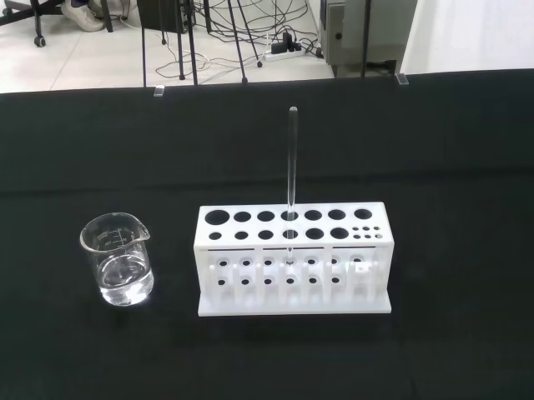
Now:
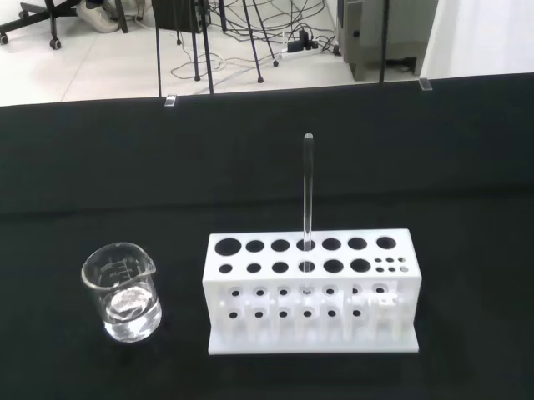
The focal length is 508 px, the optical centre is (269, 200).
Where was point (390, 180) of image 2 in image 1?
[368, 164]
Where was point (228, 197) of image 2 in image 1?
[215, 179]
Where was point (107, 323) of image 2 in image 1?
[102, 288]
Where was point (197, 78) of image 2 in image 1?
[182, 77]
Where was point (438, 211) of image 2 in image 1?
[412, 191]
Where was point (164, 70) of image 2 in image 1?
[149, 68]
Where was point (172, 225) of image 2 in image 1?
[162, 203]
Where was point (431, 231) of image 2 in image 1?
[405, 209]
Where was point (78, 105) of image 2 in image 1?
[69, 93]
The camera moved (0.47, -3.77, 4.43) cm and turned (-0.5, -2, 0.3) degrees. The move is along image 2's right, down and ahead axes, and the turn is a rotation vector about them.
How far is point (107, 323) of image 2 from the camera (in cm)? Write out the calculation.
In image 1: (102, 288)
Lens distortion: small
Without the rotation = (102, 288) rotated by (0.5, 2, -0.3) degrees = (122, 283)
Shift in y = 283 - 323 = -40 px
Pixels from centre = 283 - 200 = 83 px
Depth = (focal length × move down - pixels from centre × move ahead) / shift = (508 × (-3.77) - 83 × 4.43) / (-40) = (-1915.16 - 367.69) / (-40) = -2282.85 / (-40) = 57.1 cm
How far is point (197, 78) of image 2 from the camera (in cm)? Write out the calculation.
In image 1: (182, 77)
Lens distortion: small
Without the rotation = (182, 77) rotated by (0.5, 2, -0.3) degrees = (199, 73)
Shift in y = 73 - 78 = -5 px, too small to triangulate
Depth by eye ≈ 267.4 cm
